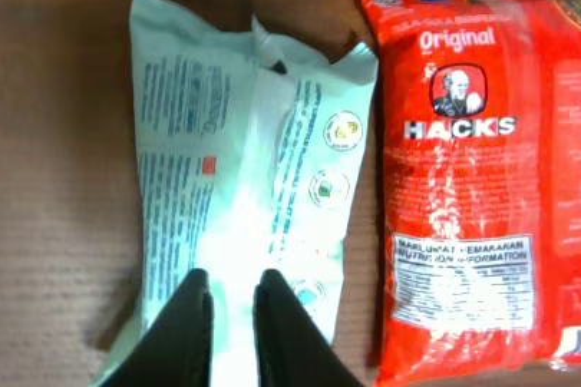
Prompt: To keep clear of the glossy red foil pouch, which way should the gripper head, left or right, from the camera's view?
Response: Left.

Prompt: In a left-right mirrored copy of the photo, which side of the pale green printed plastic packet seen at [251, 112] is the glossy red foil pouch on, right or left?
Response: Left.

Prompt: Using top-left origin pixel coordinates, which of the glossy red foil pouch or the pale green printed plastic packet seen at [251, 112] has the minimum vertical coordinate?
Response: The glossy red foil pouch.

